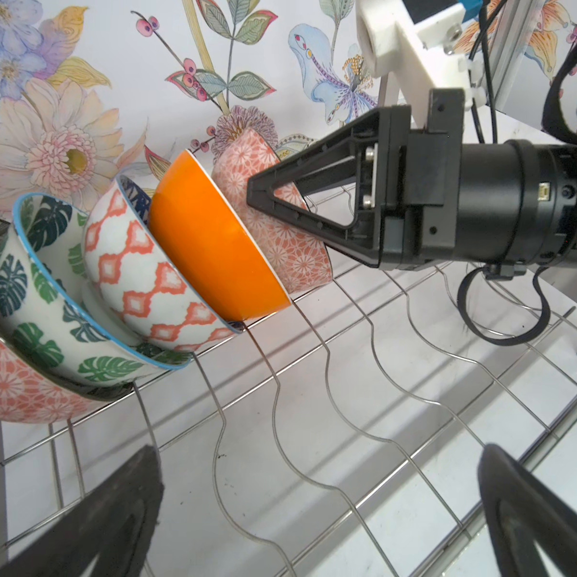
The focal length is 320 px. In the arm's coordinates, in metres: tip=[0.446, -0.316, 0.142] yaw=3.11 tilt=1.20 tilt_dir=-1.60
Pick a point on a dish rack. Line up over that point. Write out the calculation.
Dish rack: at (320, 429)
Spot straight below the gripper: (318, 531)
Error right in the picture ≈ 0.001 m
Error up in the picture ≈ 0.054 m
Picture right, in the arm's axes = (cos(yaw), sin(yaw)) = (cos(3.11), sin(3.11)) = (-1.000, 0.032)
Picture up, in the arm's axes = (-sin(yaw), cos(yaw)) = (-0.032, -1.000)
Move = error right × picture right + error up × picture up = 0.001 × (-1.000, 0.032) + 0.054 × (-0.032, -1.000) = (-0.003, -0.054) m
New position = tip + move = (0.446, -0.316) + (-0.003, -0.054) = (0.443, -0.370) m
Distance to move = √((-0.003)² + (-0.054)²) = 0.054 m
Already lined up (within 0.02 m)? 0.054 ≥ 0.02, so no
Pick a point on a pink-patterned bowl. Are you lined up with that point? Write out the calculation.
Pink-patterned bowl: at (144, 289)
Spot straight below the gripper: (318, 531)
Error right in the picture ≈ -0.087 m
Error up in the picture ≈ 0.078 m
Picture right, in the arm's axes = (cos(yaw), sin(yaw)) = (cos(3.11), sin(3.11)) = (-1.000, 0.032)
Picture up, in the arm's axes = (-sin(yaw), cos(yaw)) = (-0.032, -1.000)
Move = error right × picture right + error up × picture up = -0.087 × (-1.000, 0.032) + 0.078 × (-0.032, -1.000) = (0.085, -0.081) m
New position = tip + move = (0.446, -0.316) + (0.085, -0.081) = (0.531, -0.397) m
Distance to move = √(0.085² + (-0.081)²) = 0.117 m
Lined up (within 0.02 m)? 0.117 ≥ 0.02, so no
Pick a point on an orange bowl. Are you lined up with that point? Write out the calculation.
Orange bowl: at (198, 231)
Spot straight below the gripper: (318, 531)
Error right in the picture ≈ -0.064 m
Error up in the picture ≈ 0.109 m
Picture right, in the arm's axes = (cos(yaw), sin(yaw)) = (cos(3.11), sin(3.11)) = (-1.000, 0.032)
Picture up, in the arm's axes = (-sin(yaw), cos(yaw)) = (-0.032, -1.000)
Move = error right × picture right + error up × picture up = -0.064 × (-1.000, 0.032) + 0.109 × (-0.032, -1.000) = (0.061, -0.111) m
New position = tip + move = (0.446, -0.316) + (0.061, -0.111) = (0.507, -0.427) m
Distance to move = √(0.061² + (-0.111)²) = 0.127 m
Lined up (within 0.02 m)? 0.127 ≥ 0.02, so no
